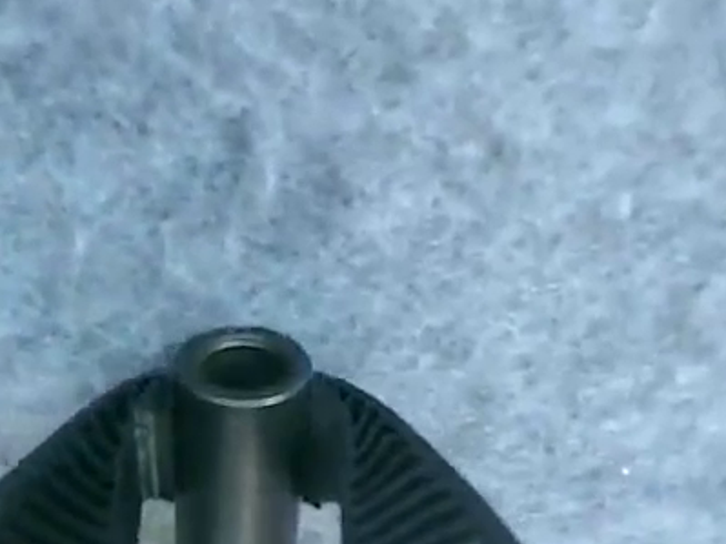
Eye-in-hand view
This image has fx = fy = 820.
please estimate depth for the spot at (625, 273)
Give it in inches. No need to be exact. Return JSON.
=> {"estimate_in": 5}
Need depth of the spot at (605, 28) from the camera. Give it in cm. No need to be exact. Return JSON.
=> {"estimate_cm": 10}
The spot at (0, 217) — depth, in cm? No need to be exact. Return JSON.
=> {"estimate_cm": 11}
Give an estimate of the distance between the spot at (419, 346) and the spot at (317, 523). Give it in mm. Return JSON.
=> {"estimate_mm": 41}
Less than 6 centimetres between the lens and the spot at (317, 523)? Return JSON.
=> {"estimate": false}
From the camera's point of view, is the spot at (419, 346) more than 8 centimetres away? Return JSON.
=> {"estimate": true}
